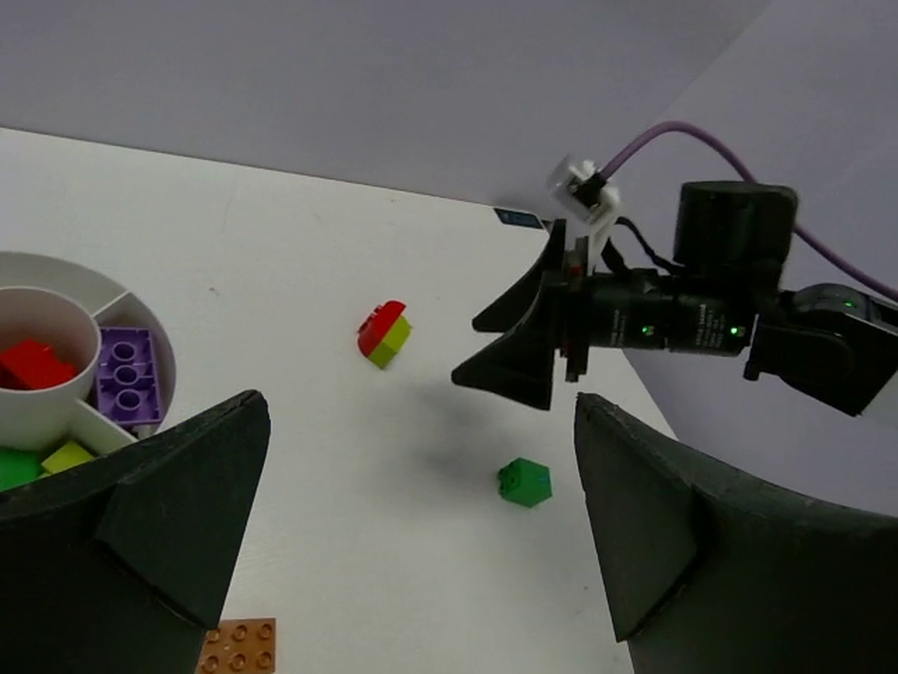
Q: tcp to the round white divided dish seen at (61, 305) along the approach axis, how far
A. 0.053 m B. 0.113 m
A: B.
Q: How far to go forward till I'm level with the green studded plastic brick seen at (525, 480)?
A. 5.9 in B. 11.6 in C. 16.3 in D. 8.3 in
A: A.
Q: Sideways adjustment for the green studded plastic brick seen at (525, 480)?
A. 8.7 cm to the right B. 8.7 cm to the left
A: A.
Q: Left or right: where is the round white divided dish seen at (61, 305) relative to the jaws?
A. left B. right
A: A.
